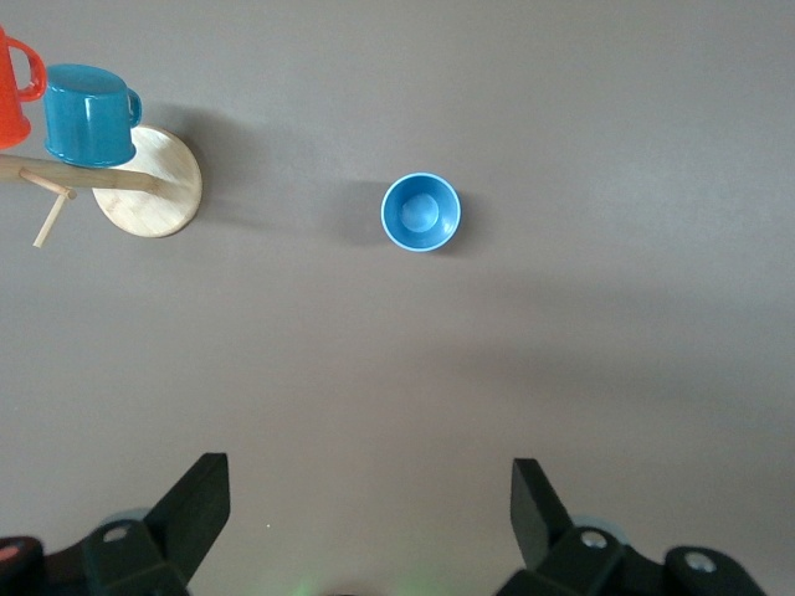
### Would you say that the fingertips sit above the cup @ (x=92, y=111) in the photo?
No.

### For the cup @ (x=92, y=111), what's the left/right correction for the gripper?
Probably 26.4 cm left.

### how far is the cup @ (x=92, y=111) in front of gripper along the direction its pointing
Roughly 27.8 cm.

